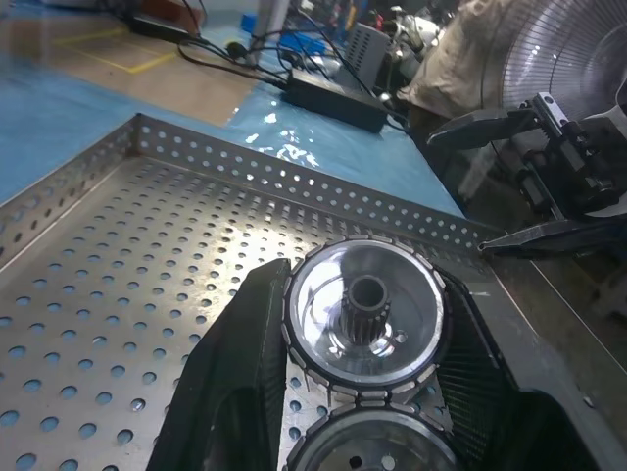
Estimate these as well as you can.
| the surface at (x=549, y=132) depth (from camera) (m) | 0.24 |
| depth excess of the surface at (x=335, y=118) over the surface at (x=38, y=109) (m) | 0.36 |
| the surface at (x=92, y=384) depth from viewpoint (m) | 0.17 |
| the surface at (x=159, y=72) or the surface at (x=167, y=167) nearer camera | surface at (x=167, y=167) |
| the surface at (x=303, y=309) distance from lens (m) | 0.08 |
